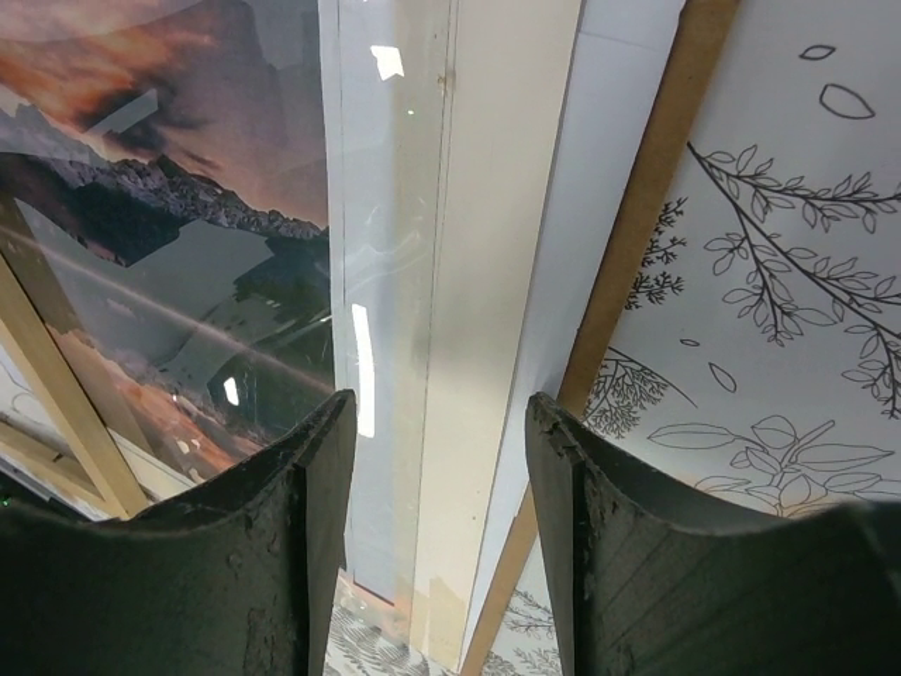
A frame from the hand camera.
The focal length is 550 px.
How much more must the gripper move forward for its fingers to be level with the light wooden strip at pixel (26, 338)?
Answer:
Estimated 0.100 m.
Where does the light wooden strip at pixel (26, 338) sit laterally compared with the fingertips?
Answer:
0.214 m to the left.
